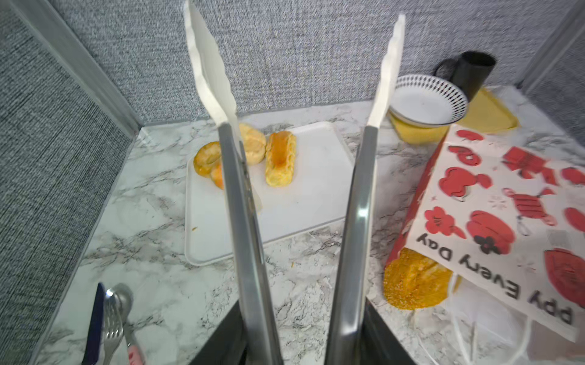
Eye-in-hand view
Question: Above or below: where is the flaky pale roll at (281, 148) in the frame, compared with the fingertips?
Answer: above

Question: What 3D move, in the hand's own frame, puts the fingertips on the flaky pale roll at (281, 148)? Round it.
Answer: 4 centimeters left, 4 centimeters down, 36 centimeters forward

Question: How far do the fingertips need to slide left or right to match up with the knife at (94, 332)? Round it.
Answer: 31 centimeters left

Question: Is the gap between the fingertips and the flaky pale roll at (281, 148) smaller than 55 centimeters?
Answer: yes

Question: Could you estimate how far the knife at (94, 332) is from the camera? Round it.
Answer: 31 centimeters

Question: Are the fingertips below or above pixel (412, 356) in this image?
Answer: above

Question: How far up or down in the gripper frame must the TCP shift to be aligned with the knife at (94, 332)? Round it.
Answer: 24 centimeters down

